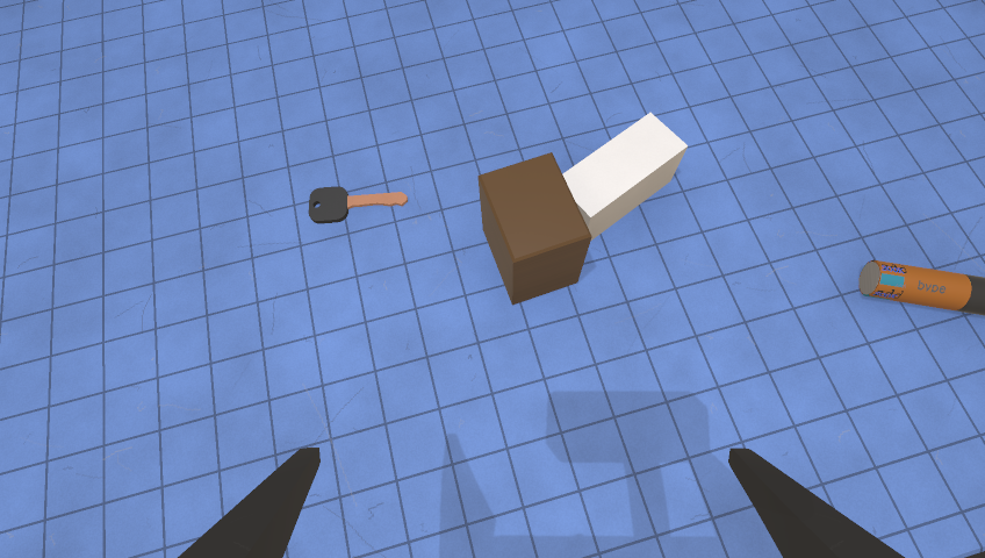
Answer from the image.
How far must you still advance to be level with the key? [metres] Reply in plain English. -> Along where the gripper points, the separation between its tips and the key is 0.187 m.
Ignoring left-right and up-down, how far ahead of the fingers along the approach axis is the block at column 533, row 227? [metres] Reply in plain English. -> Depth-wise, along the approach, the block at column 533, row 227 lies in front of the fingers by 0.116 m.
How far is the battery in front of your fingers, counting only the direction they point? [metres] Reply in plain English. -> Along the gripper's pointing direction, the battery lies ahead of the fingertips by 0.131 m.
